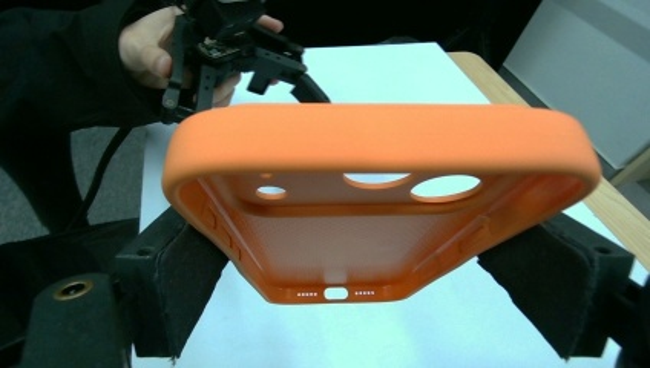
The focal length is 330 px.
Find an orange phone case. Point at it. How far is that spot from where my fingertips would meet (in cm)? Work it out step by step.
Where the fingertips would meet: pixel (350, 203), depth: about 11.2 cm
Orange phone case: pixel (282, 164), depth: about 4.7 cm
Ahead = object depth - fingertip depth = 4.7 - 11.2 = -6.5 cm
Right of the fingertips: about -1.5 cm
Down from the fingertips: about -0.9 cm
Distance = sqrt(ahead^2 + right^2 + down^2) = sqrt((-6.5)^2 + (-1.5)^2 + (-0.9)^2) = 6.7 cm
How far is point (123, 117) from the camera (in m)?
0.34
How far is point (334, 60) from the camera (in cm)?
55.1
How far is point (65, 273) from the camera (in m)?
0.35
